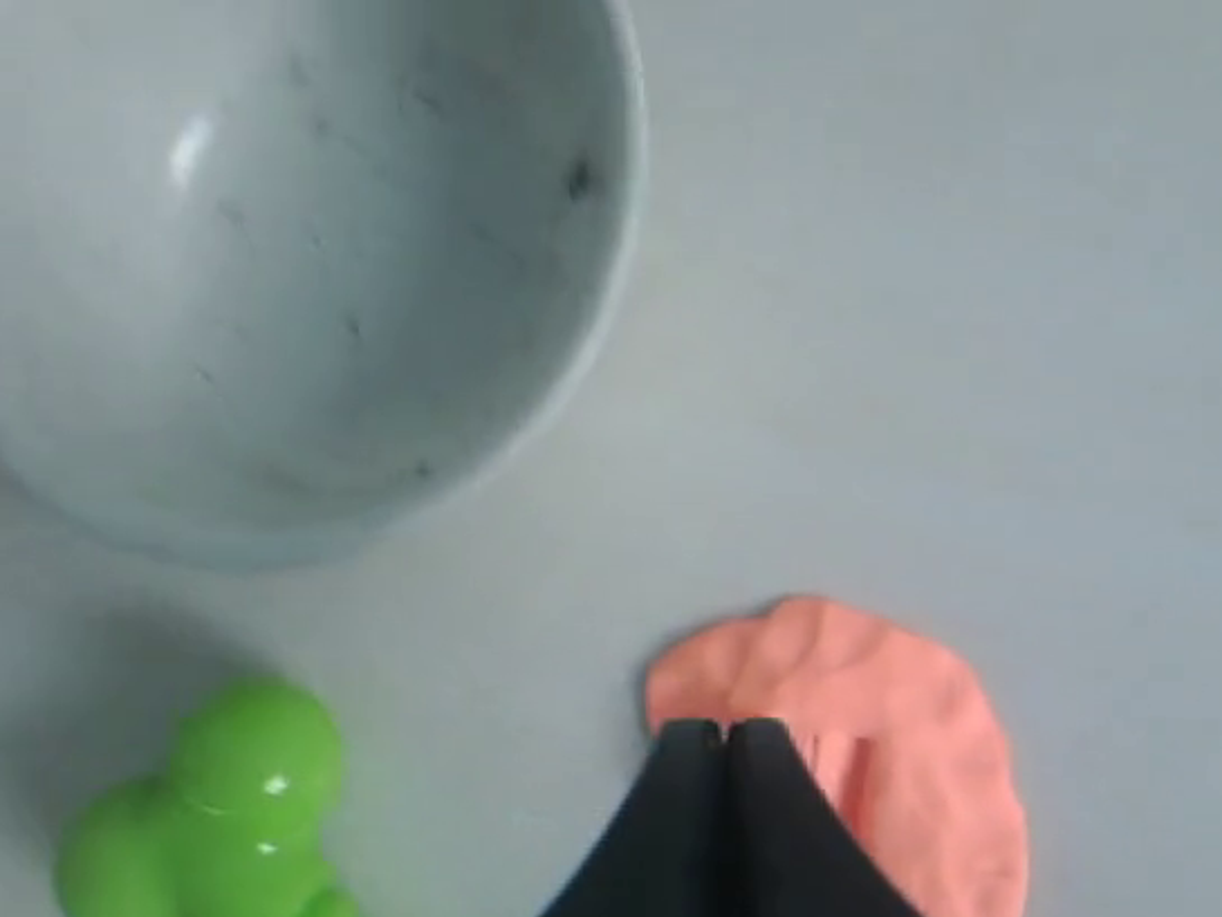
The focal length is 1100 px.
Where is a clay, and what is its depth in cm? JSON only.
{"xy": [900, 738], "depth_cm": 20.4}
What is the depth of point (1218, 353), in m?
0.208
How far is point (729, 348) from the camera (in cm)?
22.3
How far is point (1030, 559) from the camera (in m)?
0.211
